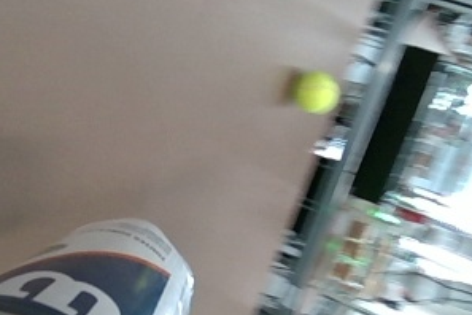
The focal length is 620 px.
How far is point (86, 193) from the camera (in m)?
0.553
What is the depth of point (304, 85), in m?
1.002
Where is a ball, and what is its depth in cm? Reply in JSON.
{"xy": [315, 91], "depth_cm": 98.6}
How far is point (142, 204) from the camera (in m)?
0.666
